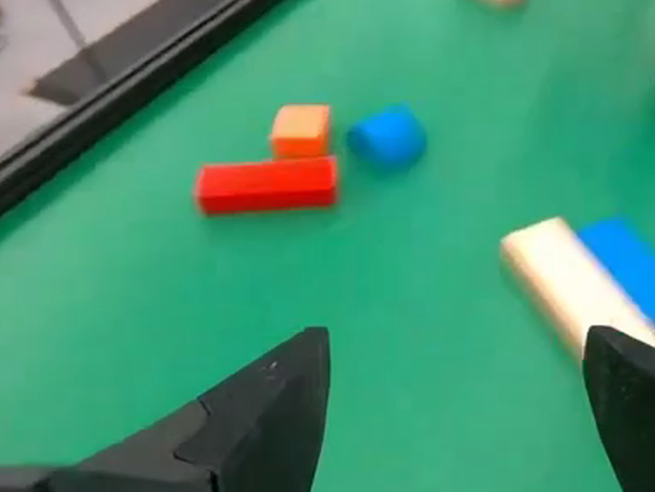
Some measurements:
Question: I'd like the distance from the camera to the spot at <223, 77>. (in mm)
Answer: Approx. 416 mm.

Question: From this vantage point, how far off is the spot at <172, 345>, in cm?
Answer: Approx. 27.1 cm.

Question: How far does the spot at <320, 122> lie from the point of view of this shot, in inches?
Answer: Approx. 13.4 in.

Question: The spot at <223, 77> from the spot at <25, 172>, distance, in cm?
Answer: Approx. 14.2 cm.

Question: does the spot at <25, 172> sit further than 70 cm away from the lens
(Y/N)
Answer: N.

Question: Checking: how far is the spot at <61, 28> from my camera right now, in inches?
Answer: Approx. 97.8 in.

